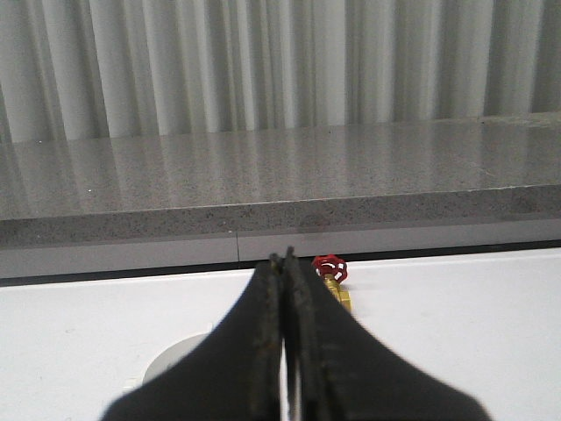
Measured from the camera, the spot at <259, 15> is 1.085 m away.
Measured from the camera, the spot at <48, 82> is 1.138 m away.
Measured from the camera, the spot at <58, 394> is 0.394 m away.
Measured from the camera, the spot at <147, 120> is 1.172 m away.
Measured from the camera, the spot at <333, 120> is 1.150 m away.
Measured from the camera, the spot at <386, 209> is 0.575 m away.
